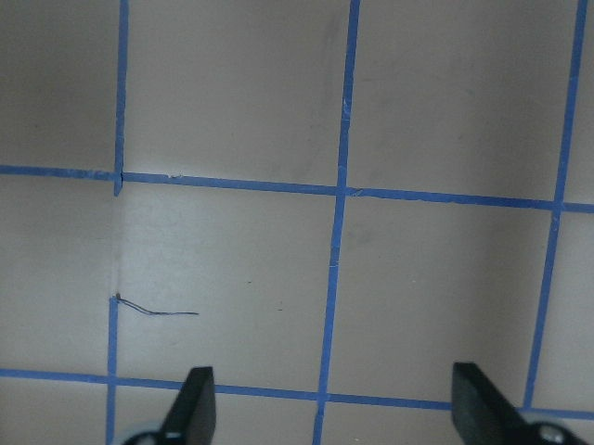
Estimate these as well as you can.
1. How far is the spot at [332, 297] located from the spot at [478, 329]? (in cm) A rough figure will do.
They're about 17 centimetres apart.
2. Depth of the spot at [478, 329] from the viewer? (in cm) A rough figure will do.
About 49 centimetres.
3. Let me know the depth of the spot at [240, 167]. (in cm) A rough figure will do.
Roughly 47 centimetres.
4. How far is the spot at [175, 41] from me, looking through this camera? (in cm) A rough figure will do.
46 centimetres or so.
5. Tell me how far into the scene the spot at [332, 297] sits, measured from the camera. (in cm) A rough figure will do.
It's roughly 49 centimetres from the lens.
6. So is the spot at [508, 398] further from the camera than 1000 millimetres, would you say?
no
